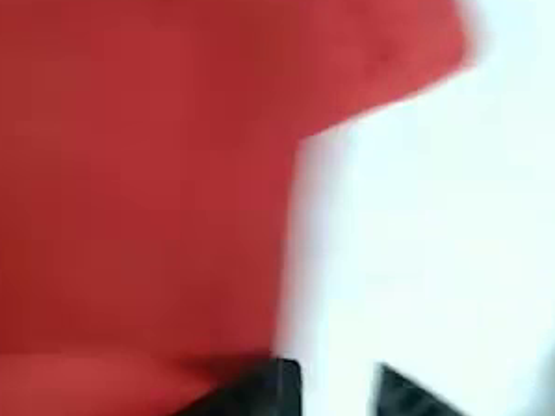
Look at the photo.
1. How far from the camera would you say the spot at 552,223 is?
[1] 0.290 meters [2] 0.163 meters
[2] 0.163 meters
2. How far away does the spot at 325,329 sit from the point where this was shot?
[1] 0.469 meters [2] 0.284 meters [3] 0.172 meters
[3] 0.172 meters
3. Distance from camera: which is greater, the spot at 236,411 or the spot at 466,351?
[1] the spot at 236,411 [2] the spot at 466,351
[2] the spot at 466,351
4. Please tell me the depth of the spot at 387,184 as seen from the camera.
[1] 0.113 meters [2] 0.079 meters [3] 0.163 meters [4] 0.054 meters
[3] 0.163 meters
5. For this image, determine the depth of the spot at 422,62.
[1] 0.084 meters [2] 0.155 meters [3] 0.024 meters [4] 0.045 meters
[2] 0.155 meters
